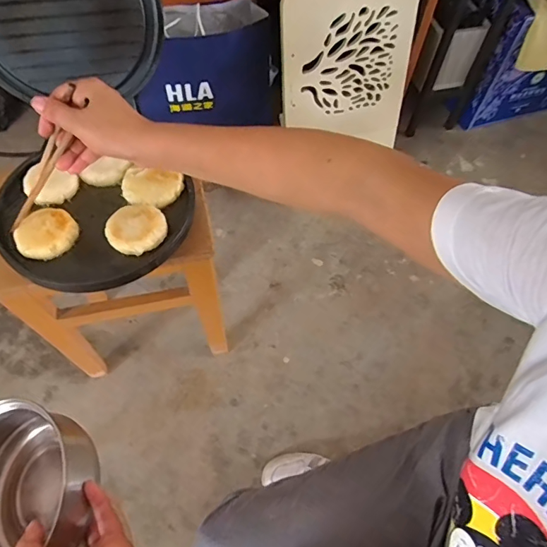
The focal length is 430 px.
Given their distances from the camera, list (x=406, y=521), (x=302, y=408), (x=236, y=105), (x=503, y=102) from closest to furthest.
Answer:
(x=406, y=521)
(x=302, y=408)
(x=236, y=105)
(x=503, y=102)

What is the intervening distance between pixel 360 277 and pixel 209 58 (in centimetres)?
59.9

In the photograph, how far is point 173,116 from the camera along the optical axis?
3.325 ft

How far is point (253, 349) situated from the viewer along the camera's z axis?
3.217ft

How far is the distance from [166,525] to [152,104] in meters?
0.86

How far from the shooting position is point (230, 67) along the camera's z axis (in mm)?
914

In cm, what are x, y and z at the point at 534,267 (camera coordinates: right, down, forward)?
(15.7, -0.3, 26.0)

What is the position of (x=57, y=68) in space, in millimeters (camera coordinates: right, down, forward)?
(-289, -275, 575)

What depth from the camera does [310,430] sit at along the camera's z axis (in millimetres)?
898

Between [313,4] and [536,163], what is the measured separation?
935 mm

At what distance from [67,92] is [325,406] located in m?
0.74

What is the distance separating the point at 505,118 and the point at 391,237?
1.31 meters

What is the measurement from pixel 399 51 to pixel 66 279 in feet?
2.81

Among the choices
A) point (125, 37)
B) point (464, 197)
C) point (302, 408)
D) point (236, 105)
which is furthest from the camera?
point (236, 105)

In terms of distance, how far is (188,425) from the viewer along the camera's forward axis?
2.935 feet

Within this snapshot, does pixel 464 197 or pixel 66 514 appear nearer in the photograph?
pixel 464 197

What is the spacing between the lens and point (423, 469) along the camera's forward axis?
1.591 feet

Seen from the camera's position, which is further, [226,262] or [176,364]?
[226,262]

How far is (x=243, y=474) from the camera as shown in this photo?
852 mm

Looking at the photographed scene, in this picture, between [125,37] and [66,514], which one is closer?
[66,514]

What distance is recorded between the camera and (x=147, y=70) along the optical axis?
605 mm

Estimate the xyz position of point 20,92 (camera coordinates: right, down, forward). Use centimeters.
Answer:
(-34.4, -24.6, 58.7)

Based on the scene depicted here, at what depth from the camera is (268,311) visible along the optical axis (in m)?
1.02
